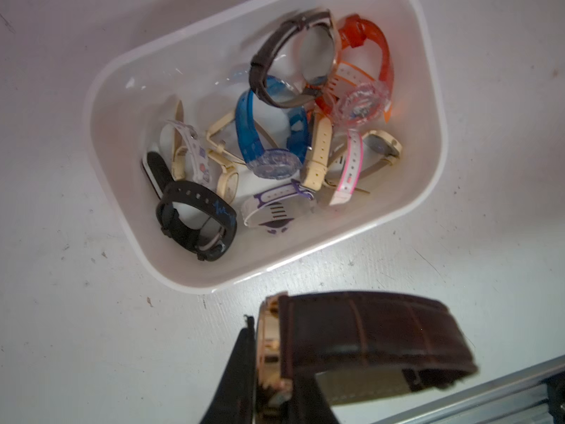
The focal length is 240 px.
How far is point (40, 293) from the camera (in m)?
0.235
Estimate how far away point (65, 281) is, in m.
0.235
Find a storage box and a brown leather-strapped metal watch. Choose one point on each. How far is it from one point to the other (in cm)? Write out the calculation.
Storage box: at (185, 65), depth ≈ 18.6 cm
Brown leather-strapped metal watch: at (348, 346), depth ≈ 6.5 cm
Offset across the image ≈ 16.4 cm
Depth offset = 18.6 − 6.5 = 12.1 cm
Total distance = √(offset across the image² + depth offset²) = √(16.4² + 12.1²) = 20.4 cm
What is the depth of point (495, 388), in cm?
30.2
